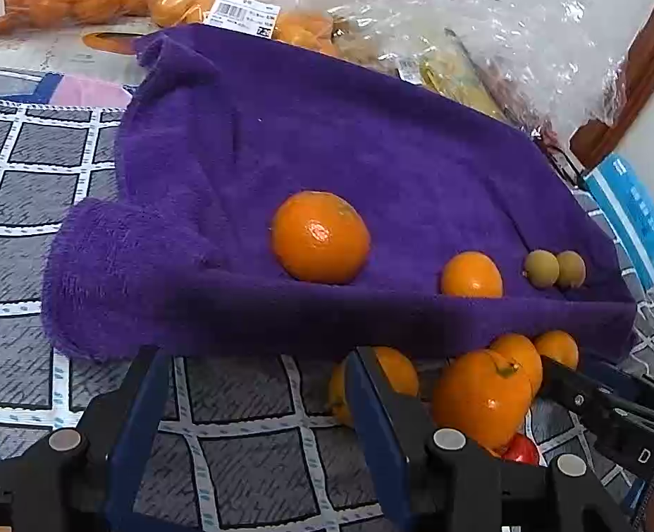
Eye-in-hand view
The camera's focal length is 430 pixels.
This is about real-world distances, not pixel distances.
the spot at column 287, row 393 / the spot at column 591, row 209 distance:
0.43 metres
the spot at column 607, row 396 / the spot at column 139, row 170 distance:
0.23 metres
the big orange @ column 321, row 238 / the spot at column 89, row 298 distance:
0.09 metres
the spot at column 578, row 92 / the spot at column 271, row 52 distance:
0.44 metres
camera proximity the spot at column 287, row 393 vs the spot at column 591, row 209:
the spot at column 287, row 393
